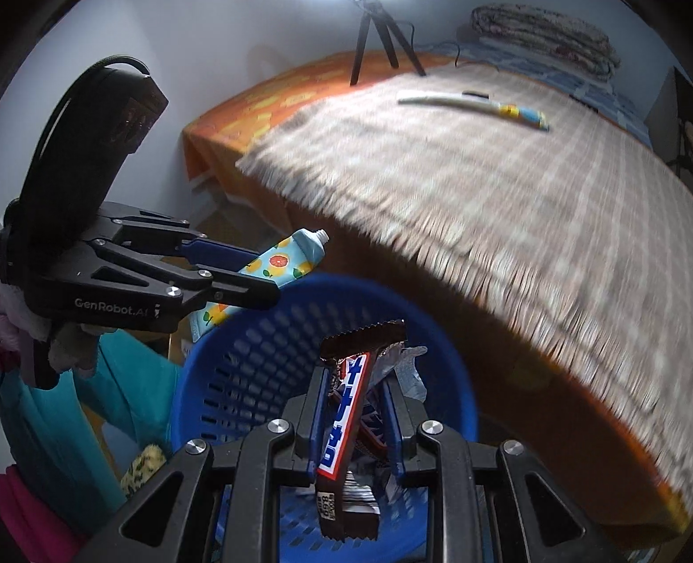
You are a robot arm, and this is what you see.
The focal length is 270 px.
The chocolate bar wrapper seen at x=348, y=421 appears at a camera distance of 3 inches.
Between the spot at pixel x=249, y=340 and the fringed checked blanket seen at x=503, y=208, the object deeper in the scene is the spot at pixel x=249, y=340.
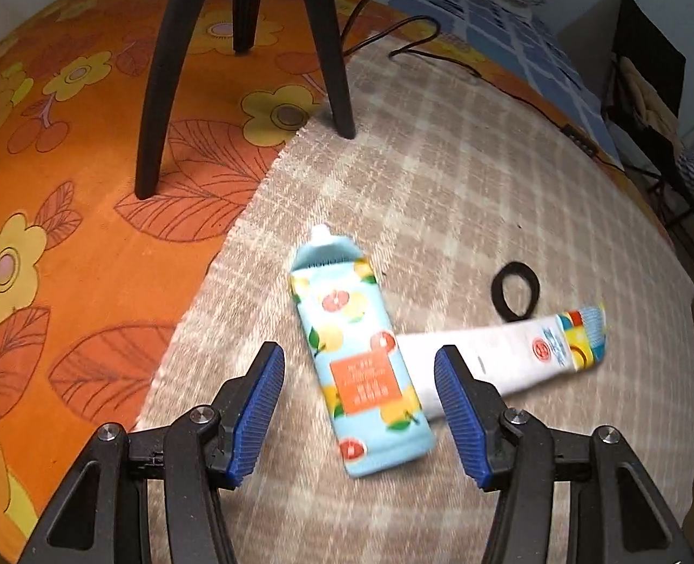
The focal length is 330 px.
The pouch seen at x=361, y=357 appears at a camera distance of 5 inches.
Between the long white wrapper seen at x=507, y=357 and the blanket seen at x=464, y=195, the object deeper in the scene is the blanket.
